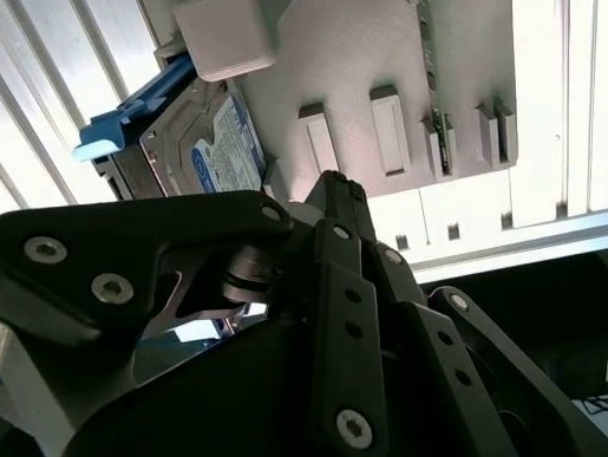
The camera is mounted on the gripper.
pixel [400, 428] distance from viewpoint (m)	0.076
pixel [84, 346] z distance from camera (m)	0.072
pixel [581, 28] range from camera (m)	0.277
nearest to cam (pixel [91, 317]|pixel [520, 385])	pixel [91, 317]
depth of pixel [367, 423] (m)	0.066
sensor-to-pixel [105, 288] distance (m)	0.074
